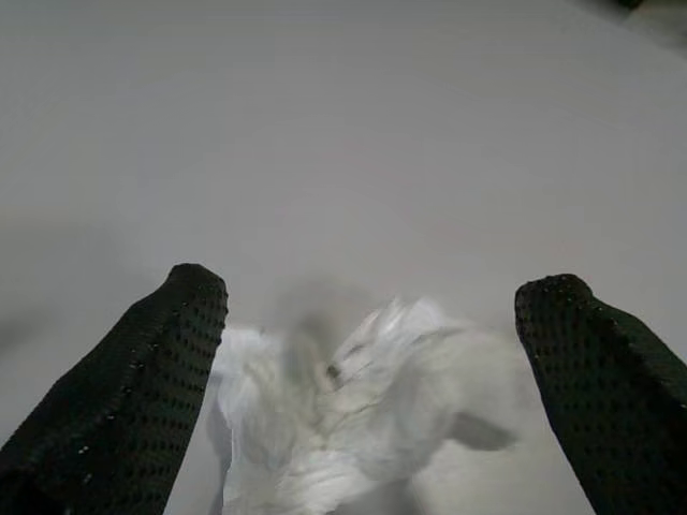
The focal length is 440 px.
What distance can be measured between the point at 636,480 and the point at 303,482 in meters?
0.081

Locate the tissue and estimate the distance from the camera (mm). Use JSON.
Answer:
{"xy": [354, 429], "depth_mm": 126}

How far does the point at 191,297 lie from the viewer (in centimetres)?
7.9

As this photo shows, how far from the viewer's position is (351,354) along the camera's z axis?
0.466 ft

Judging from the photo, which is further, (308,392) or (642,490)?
(308,392)

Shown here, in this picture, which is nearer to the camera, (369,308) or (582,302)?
(582,302)

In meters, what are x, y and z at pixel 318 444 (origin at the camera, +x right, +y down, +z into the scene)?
(-0.007, 0.054, 0.123)

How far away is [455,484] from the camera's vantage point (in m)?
0.117

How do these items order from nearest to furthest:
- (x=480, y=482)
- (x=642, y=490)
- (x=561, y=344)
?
1. (x=642, y=490)
2. (x=561, y=344)
3. (x=480, y=482)

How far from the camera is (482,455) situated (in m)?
0.120

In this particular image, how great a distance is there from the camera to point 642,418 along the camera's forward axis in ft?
0.208

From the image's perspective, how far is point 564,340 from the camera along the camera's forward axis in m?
0.083

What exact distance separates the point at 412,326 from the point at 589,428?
2.95 inches

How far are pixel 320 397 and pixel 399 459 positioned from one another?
1.14 inches

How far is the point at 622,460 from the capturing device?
6.8 centimetres

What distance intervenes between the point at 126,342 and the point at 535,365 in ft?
0.266

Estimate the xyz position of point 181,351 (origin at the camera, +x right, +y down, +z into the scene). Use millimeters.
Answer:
(-28, 17, 75)

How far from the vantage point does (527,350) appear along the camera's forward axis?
3.87 inches
